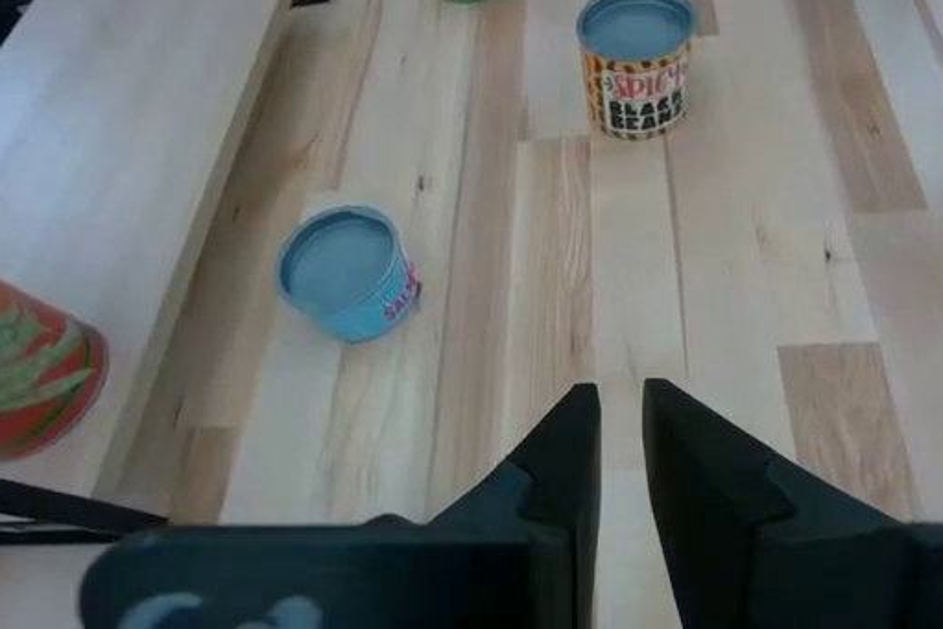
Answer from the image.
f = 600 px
<question>The small salmon can seen at column 349, row 281 less wide than 5 cm?</question>
<answer>no</answer>
<question>How far back from the lens is the small salmon can seen at column 349, row 281?</question>
<answer>30.6 cm</answer>
